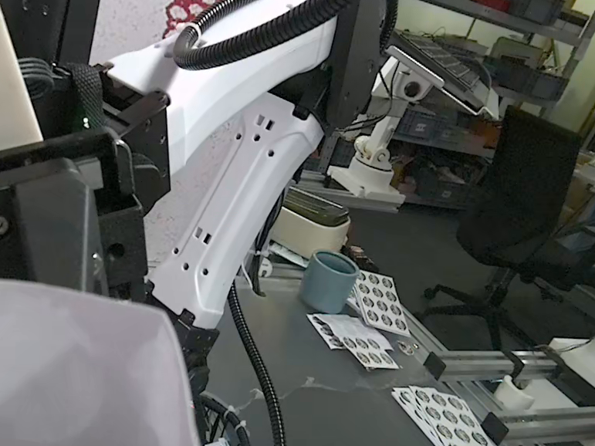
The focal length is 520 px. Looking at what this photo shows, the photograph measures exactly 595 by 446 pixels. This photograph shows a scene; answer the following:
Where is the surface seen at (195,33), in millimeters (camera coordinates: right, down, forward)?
(-59, -100, 288)

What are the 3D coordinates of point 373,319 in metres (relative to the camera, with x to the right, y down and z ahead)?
(0.112, 0.149, 0.901)

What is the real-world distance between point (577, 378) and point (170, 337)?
3.507 feet

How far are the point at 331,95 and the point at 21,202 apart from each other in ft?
1.06

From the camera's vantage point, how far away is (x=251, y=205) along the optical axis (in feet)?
1.43

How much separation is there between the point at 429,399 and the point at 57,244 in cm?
73.3

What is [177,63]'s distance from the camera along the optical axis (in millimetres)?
261

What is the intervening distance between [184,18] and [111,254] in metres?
0.56

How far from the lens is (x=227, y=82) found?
0.30 m

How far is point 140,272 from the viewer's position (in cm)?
16.1

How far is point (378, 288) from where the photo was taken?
0.95m

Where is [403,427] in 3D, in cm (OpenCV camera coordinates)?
(12.3, 24.3, 69.7)

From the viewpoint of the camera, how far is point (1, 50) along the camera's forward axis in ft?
0.37

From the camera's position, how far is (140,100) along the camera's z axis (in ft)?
0.79

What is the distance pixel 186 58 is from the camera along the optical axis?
25.2 cm

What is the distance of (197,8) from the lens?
2.145ft

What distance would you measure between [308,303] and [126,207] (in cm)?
73.0
